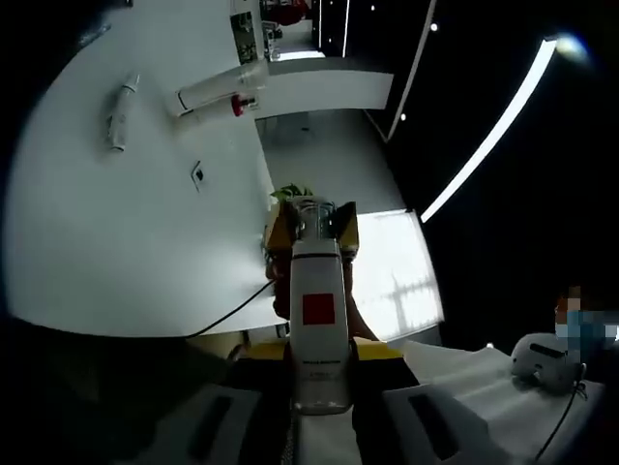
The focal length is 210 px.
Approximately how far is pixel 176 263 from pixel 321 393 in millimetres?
291

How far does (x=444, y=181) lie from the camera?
2.375 meters

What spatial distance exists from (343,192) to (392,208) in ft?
2.505

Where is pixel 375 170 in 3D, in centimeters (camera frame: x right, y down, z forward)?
(90.6, -119.1, 304.0)

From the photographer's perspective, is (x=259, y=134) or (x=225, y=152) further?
(x=259, y=134)

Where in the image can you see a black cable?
[232, 310]

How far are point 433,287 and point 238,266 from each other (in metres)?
2.844

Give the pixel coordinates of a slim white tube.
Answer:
(120, 111)

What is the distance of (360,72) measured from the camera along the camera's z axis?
195.5cm

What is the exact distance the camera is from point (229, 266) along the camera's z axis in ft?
1.618

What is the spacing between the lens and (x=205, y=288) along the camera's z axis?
0.342 meters

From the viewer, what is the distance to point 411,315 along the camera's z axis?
247.4cm

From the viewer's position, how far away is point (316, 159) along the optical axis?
2.989 meters

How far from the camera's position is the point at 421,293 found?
256.5 centimetres

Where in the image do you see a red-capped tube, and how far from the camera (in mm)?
[218, 109], 256 mm

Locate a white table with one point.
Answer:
(106, 242)

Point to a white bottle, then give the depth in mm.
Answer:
(318,329), 92 mm

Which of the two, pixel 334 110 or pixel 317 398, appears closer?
pixel 317 398

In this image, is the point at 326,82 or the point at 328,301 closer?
the point at 328,301

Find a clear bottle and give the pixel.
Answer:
(221,87)

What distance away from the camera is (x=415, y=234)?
2.803 meters

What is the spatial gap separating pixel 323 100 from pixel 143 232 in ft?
9.874

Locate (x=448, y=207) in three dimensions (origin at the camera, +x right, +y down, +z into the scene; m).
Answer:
(1.781, -0.519, 2.386)
